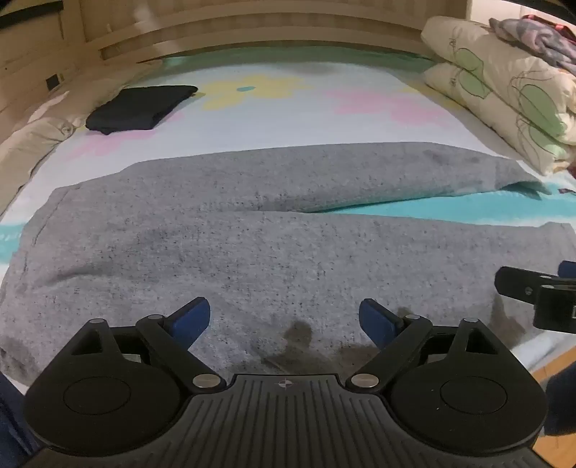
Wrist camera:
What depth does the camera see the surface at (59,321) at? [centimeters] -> 16.4 centimeters
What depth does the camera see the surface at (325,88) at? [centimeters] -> 59.4 centimeters
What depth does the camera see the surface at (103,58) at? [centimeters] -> 91.9 centimeters
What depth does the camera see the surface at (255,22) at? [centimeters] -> 88.6 centimeters
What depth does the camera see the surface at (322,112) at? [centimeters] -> 48.9 centimeters
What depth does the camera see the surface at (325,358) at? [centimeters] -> 16.2 centimeters
